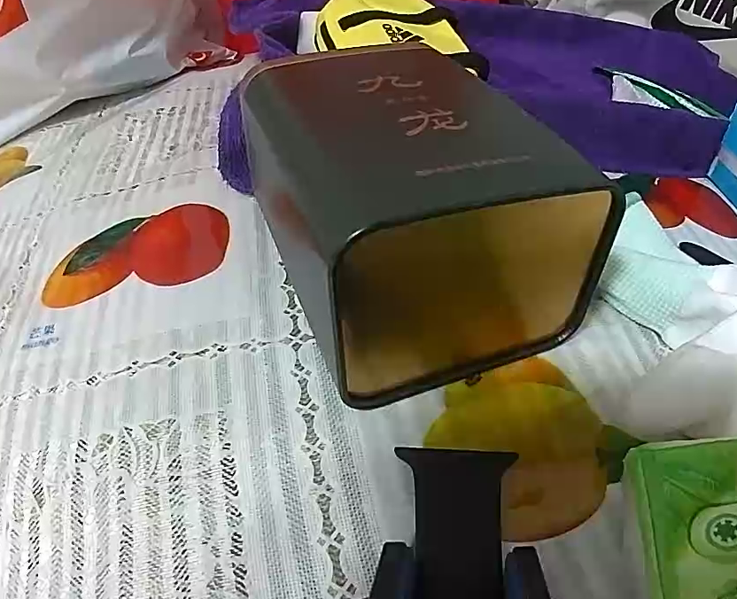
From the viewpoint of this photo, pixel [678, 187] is 251 millimetres away.
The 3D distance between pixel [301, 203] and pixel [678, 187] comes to 216 millimetres.
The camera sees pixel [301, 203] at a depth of 132 millimetres.
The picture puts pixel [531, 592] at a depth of 88 millimetres.
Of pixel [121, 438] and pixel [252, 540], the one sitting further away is pixel [121, 438].
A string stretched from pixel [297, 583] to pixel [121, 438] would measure 70 millimetres.
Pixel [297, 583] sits 115 millimetres from the camera.
